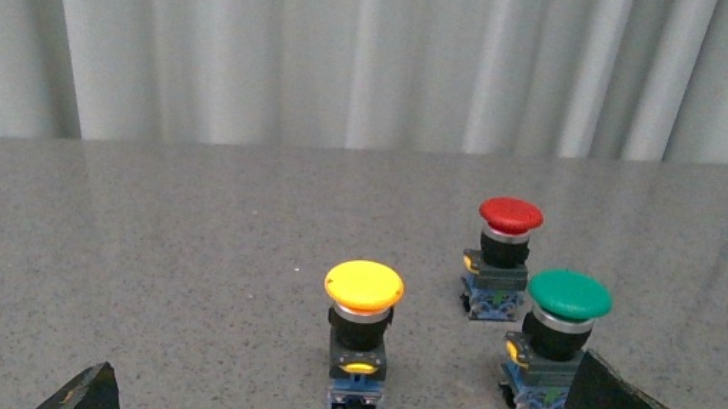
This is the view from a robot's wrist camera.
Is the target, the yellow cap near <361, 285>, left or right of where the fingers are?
Right
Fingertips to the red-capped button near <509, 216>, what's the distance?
11.2 in
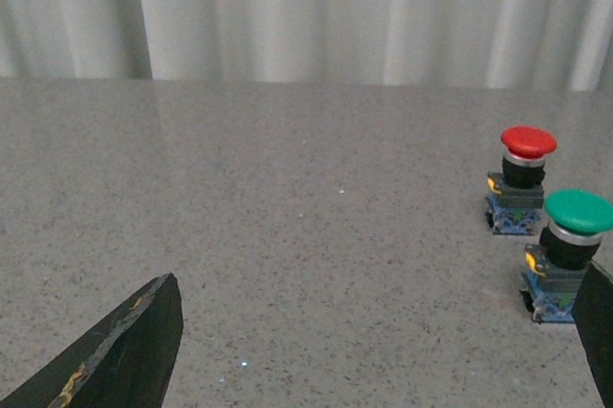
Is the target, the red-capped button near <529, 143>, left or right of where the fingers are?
Right
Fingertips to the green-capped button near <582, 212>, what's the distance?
8.4 in
